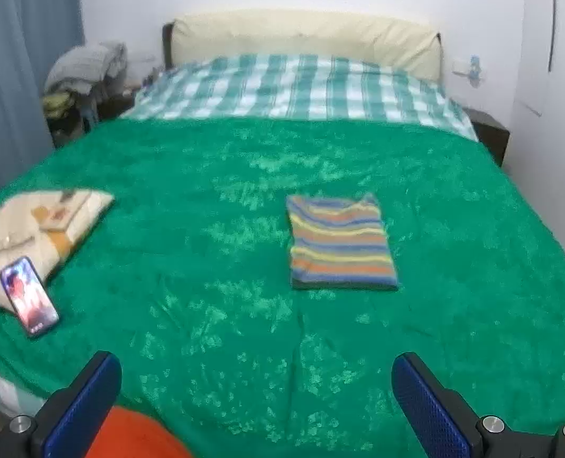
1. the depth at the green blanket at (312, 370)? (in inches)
Close to 15.9 inches.
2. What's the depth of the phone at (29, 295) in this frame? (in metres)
Its depth is about 0.443 metres.
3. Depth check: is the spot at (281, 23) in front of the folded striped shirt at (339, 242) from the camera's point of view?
No.
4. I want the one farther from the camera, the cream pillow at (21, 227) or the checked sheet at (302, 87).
Farther: the checked sheet
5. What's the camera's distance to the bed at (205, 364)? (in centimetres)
Roughly 40.8 centimetres.
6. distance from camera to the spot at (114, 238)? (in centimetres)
62.8 centimetres, roughly.
